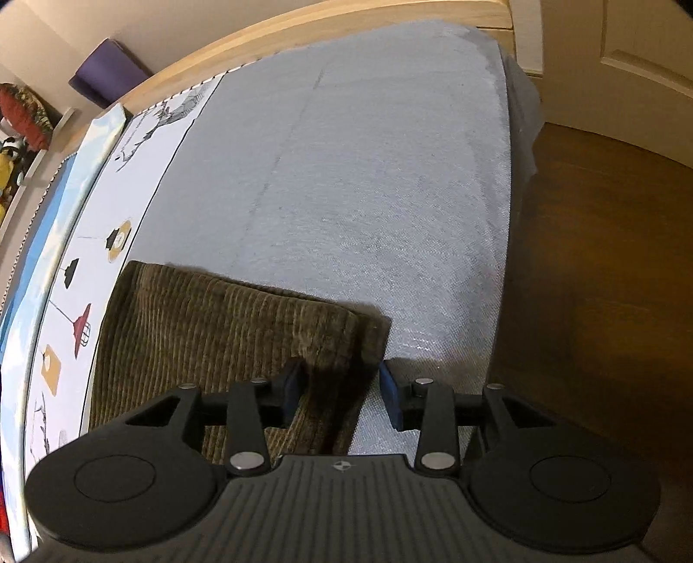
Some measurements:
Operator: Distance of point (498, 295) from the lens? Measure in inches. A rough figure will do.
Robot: 6 inches
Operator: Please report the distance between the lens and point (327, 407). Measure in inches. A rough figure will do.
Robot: 6 inches
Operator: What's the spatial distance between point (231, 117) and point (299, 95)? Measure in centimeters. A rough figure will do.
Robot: 9 centimeters
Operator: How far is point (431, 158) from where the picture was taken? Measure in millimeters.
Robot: 191 millimeters
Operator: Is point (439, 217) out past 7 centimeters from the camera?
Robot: yes
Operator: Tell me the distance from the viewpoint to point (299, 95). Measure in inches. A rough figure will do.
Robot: 11 inches
